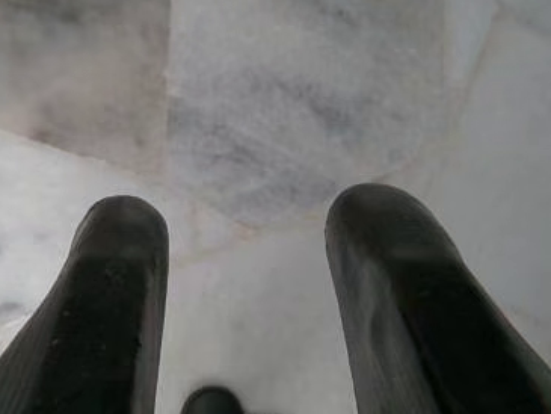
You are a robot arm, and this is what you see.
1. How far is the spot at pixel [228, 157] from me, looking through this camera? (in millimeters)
658 mm
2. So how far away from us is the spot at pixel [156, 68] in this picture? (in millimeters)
655 mm
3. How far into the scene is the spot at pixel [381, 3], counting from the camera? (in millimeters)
705 mm
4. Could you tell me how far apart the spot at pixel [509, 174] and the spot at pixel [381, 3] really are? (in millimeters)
237 mm
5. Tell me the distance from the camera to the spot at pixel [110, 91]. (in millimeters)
645 mm
